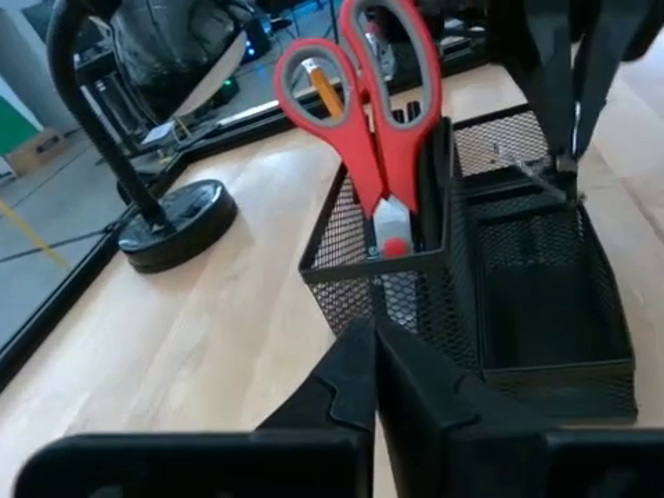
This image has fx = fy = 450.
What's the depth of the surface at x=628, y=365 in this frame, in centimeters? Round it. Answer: I'd say 16 centimeters.
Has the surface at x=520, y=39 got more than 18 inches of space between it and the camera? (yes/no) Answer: no
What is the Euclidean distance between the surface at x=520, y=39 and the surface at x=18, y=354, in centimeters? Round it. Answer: Around 46 centimeters.
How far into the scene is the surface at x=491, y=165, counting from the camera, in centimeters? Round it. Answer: Around 34 centimeters.
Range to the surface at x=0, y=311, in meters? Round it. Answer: The depth is 2.73 meters.
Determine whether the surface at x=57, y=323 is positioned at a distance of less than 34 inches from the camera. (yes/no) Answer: yes
